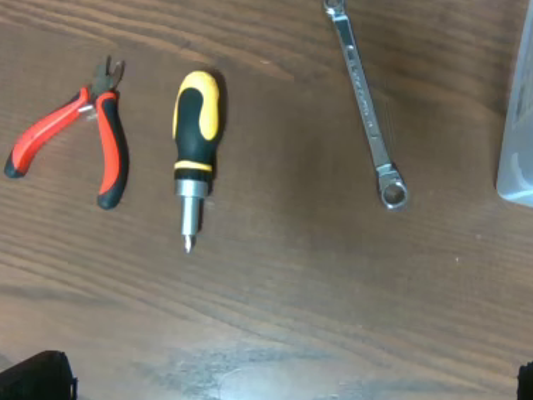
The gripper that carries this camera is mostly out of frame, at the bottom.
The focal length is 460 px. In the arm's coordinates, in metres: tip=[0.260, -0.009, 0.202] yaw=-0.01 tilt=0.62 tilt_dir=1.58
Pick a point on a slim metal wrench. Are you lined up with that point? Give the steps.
Slim metal wrench: at (393, 190)
Going straight down, the gripper lands at: (297, 322)
Offset right in the picture: about 0.064 m
Offset up in the picture: about 0.090 m
Picture right, in the arm's axes = (cos(yaw), sin(yaw)) = (cos(-0.01), sin(-0.01)) = (1.000, -0.010)
Picture up, in the arm's axes = (-sin(yaw), cos(yaw)) = (0.010, 1.000)
Move = offset right * picture right + offset up * picture up = 0.064 * (1.000, -0.010) + 0.090 * (0.010, 1.000) = (0.065, 0.089) m
New position = tip + move = (0.260, -0.009) + (0.065, 0.089) = (0.325, 0.080) m
Distance to move = sqrt(0.065^2 + 0.089^2) = 0.110 m
Lined up (within 0.02 m)? 0.110 >= 0.02, so no
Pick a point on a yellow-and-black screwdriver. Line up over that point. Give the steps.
Yellow-and-black screwdriver: at (195, 132)
Going straight down, the gripper lands at: (297, 322)
Offset right in the picture: about -0.068 m
Offset up in the picture: about 0.121 m
Picture right, in the arm's axes = (cos(yaw), sin(yaw)) = (cos(-0.01), sin(-0.01)) = (1.000, -0.010)
Picture up, in the arm's axes = (-sin(yaw), cos(yaw)) = (0.010, 1.000)
Move = offset right * picture right + offset up * picture up = -0.068 * (1.000, -0.010) + 0.121 * (0.010, 1.000) = (-0.067, 0.122) m
New position = tip + move = (0.260, -0.009) + (-0.067, 0.122) = (0.193, 0.113) m
Distance to move = sqrt((-0.067)^2 + 0.122^2) = 0.139 m
Lined up already (within 0.02 m)? 0.139 >= 0.02, so no
